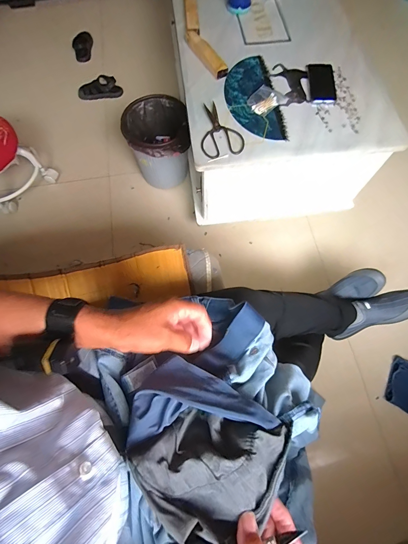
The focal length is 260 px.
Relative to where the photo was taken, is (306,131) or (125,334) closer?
(125,334)

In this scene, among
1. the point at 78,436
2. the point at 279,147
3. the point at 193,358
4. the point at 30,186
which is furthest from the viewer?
the point at 30,186

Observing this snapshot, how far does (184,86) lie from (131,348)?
822mm

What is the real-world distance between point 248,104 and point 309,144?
223 millimetres

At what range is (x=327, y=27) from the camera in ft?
3.073

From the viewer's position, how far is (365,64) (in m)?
0.867

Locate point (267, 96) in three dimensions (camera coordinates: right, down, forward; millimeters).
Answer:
(188, -521, 784)

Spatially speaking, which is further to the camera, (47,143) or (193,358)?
(47,143)

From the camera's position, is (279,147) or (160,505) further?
(279,147)

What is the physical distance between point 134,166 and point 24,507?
1159mm

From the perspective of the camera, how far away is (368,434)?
0.997 meters

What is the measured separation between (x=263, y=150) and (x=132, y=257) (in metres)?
0.460

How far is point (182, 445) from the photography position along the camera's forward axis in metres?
0.336

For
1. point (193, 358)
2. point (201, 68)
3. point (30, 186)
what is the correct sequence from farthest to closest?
point (30, 186) > point (201, 68) > point (193, 358)

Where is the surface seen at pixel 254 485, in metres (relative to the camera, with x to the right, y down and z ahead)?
(0.059, 0.250, 0.310)

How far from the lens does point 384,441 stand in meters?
0.949

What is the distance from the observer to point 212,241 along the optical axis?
3.600 feet

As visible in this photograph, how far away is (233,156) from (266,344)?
1.710 ft

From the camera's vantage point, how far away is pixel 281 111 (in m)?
0.779

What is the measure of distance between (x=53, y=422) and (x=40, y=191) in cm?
116.4

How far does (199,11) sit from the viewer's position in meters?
0.923

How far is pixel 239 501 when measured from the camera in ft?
1.012

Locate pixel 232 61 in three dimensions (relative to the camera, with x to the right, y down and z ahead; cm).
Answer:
(9.4, -68.5, 86.1)
